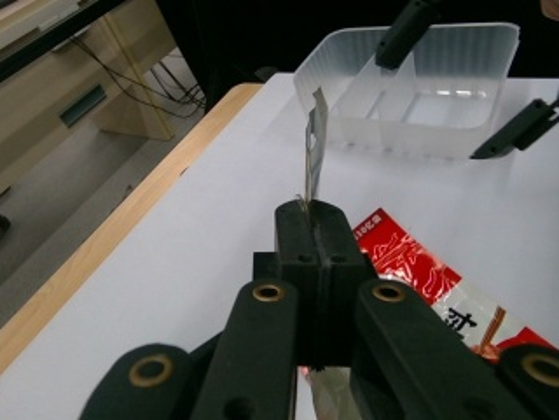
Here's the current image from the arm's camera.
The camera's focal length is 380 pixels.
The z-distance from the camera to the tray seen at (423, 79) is 52.7 cm.
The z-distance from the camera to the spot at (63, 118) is 137.8 cm.
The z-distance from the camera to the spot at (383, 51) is 24.0 cm.
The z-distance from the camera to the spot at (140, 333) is 38.4 cm.
